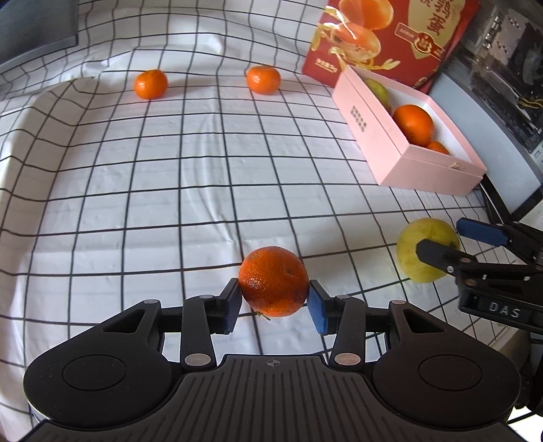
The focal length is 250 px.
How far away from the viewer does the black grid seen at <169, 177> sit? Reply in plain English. Approximately 22.3 centimeters.
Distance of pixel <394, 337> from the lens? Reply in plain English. About 7.3 centimeters from the camera.
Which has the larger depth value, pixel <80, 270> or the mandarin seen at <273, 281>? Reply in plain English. Pixel <80, 270> is the more distant one.
